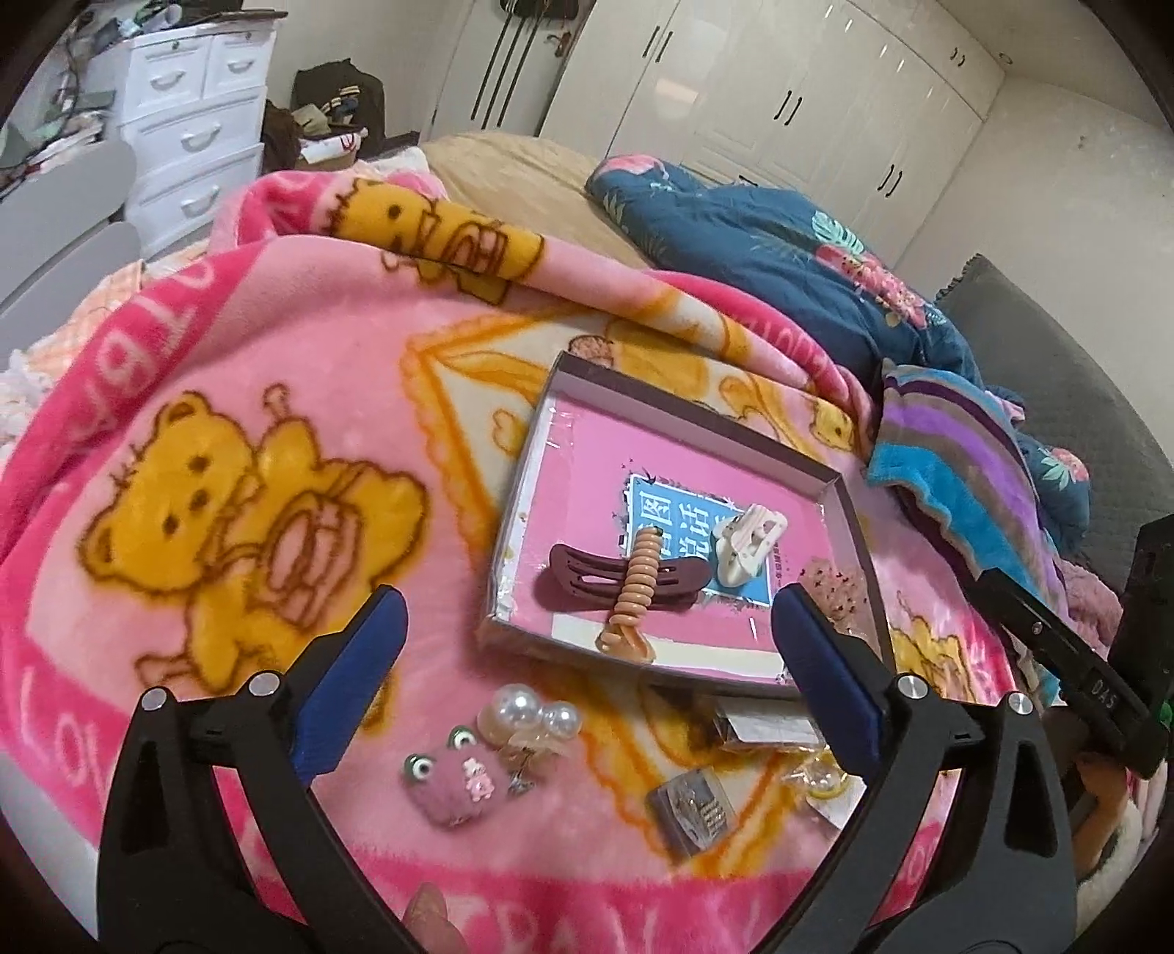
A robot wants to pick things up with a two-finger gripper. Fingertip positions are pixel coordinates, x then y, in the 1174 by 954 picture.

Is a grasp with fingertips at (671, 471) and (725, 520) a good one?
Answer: No

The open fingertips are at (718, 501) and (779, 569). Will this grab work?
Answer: Yes

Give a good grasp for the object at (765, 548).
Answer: [[713, 519], [765, 569]]

